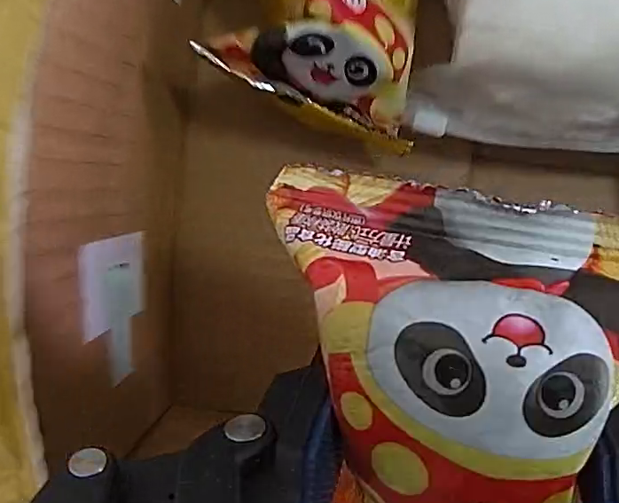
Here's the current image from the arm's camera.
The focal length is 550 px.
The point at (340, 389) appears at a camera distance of 9 centimeters.
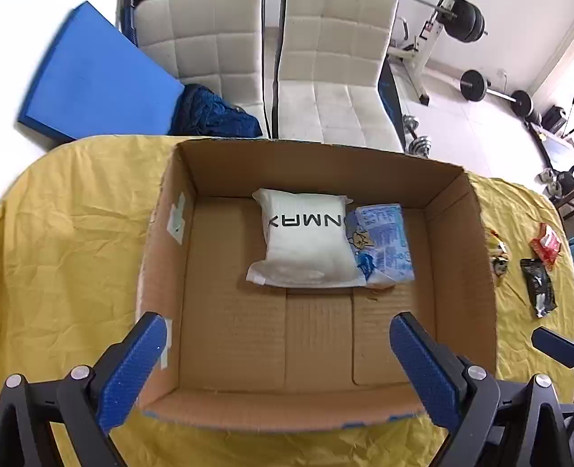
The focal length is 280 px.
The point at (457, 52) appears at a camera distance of 164 centimeters.
